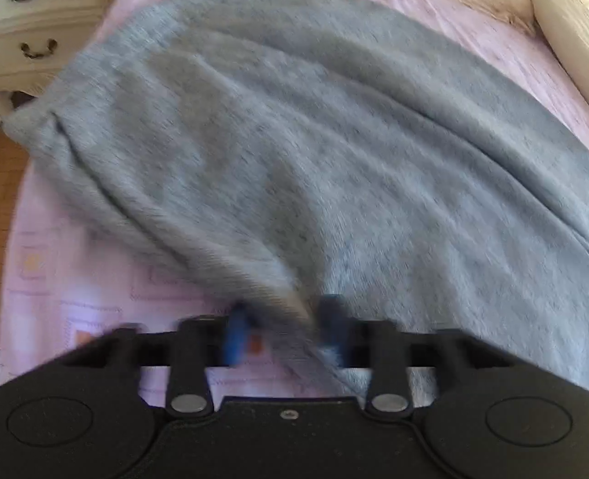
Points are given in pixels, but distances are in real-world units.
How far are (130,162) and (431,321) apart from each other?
18.4 centimetres

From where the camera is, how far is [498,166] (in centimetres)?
21.9

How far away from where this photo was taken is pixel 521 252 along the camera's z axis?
208 mm

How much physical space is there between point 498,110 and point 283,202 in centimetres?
26.5

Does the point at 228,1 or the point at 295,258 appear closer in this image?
the point at 295,258

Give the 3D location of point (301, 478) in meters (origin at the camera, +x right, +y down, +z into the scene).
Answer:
(0.001, 0.038, 0.045)

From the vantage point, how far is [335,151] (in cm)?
19.5

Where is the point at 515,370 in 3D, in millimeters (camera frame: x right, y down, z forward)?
(51, 31, 63)

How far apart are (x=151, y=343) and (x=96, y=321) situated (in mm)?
86

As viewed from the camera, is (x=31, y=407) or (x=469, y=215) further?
(x=469, y=215)

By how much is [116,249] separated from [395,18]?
0.326 meters

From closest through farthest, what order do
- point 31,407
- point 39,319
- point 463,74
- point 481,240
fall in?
point 31,407 < point 39,319 < point 481,240 < point 463,74

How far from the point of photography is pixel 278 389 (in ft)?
0.480

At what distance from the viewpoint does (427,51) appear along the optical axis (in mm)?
274

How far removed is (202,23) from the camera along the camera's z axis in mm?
229

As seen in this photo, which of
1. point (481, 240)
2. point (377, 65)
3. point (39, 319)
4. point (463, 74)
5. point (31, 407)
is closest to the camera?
point (31, 407)

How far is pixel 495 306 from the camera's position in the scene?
18.3cm

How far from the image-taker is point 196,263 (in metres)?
0.148

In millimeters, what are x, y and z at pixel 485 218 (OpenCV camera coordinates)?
(133, -13, 210)

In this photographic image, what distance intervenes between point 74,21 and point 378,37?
699mm

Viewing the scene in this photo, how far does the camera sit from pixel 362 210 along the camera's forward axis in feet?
0.606

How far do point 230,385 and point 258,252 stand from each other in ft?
0.213

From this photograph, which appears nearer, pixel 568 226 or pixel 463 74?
pixel 568 226
